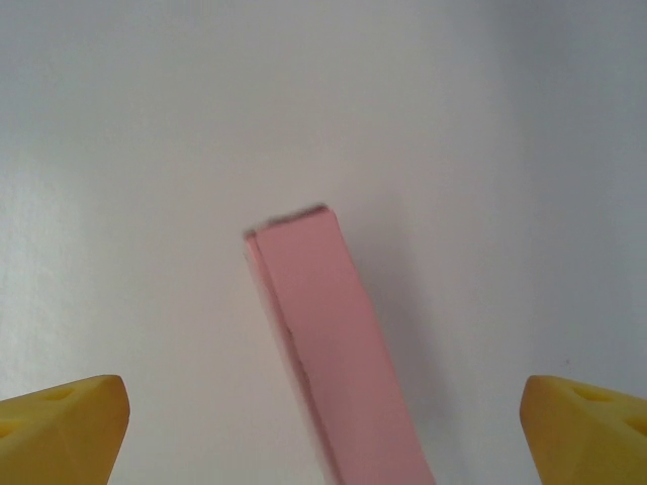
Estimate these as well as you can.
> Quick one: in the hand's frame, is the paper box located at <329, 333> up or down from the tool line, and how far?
3.4 centimeters down
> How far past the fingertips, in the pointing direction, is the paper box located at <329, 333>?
6.3 centimeters
